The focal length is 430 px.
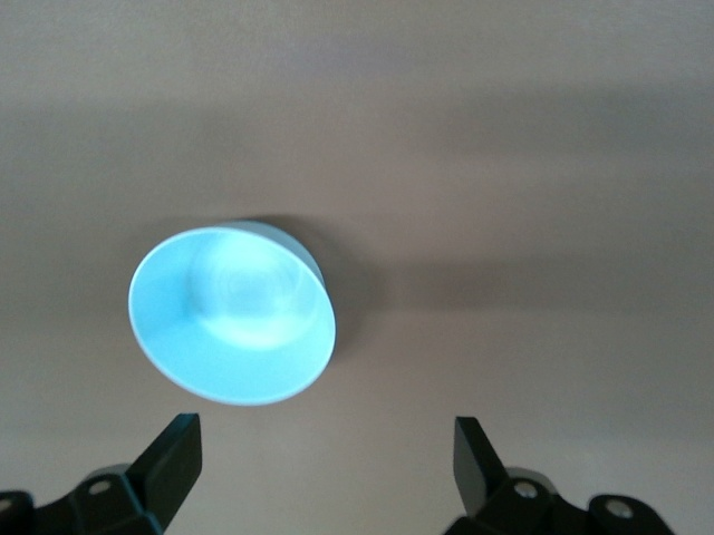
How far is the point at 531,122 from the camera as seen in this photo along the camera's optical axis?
23.3 cm

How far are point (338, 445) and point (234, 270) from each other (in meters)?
0.168

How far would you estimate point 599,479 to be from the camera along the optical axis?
0.347 m

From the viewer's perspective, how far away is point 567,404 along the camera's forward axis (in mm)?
314

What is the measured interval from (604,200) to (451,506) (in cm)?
27.9

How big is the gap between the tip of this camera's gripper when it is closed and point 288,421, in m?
0.186

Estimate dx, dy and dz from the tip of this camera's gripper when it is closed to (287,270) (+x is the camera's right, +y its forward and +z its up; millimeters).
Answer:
(-35, 107, 59)

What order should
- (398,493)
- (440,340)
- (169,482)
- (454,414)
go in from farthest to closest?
(398,493)
(454,414)
(440,340)
(169,482)

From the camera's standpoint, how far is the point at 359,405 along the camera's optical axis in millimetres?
324

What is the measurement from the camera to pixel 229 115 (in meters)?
0.238

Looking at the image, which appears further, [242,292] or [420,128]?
[242,292]

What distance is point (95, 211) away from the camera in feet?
0.871

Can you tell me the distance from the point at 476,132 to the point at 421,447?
240 millimetres

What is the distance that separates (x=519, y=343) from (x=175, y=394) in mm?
255

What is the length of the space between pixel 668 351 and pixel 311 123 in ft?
0.916

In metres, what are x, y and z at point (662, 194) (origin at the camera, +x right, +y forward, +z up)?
(0.174, 0.246, 0.043)

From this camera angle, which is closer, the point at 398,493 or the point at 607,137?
the point at 607,137

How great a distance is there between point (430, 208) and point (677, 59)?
5.67 inches

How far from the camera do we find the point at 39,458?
0.365 m

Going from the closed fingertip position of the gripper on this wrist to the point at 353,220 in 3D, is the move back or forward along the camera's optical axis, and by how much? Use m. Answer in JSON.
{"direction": "forward", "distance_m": 0.097}

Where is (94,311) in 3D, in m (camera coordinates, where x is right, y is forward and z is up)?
(-0.185, 0.298, -0.029)

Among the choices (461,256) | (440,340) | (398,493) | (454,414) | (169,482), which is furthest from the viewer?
(398,493)

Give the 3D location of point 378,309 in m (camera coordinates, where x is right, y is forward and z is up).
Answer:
(0.012, 0.287, -0.027)

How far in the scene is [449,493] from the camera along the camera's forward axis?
0.361 m

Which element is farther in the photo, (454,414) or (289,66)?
(454,414)

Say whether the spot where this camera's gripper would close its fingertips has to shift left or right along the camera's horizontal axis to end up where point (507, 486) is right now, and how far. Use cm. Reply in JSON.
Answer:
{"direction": "right", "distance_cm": 4.7}

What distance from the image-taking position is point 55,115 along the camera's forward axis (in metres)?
0.241
